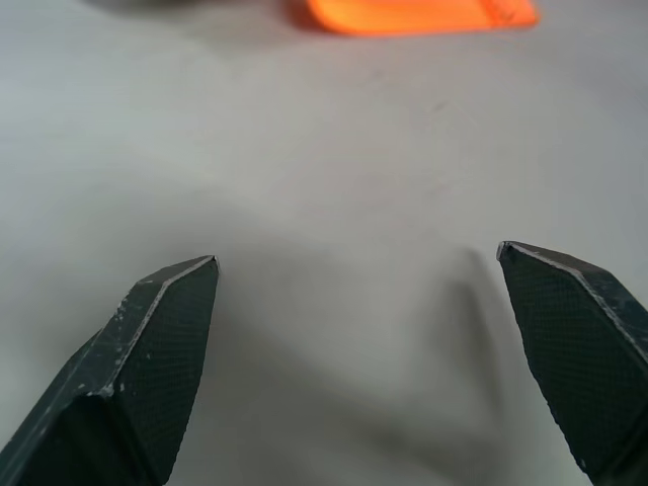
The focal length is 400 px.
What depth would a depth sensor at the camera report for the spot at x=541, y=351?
8.2cm
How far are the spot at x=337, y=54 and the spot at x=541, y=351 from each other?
13.3cm
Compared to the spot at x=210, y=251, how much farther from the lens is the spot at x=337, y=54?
5.2cm
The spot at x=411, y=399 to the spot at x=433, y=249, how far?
4.2cm
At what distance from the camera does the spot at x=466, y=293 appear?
10.9cm
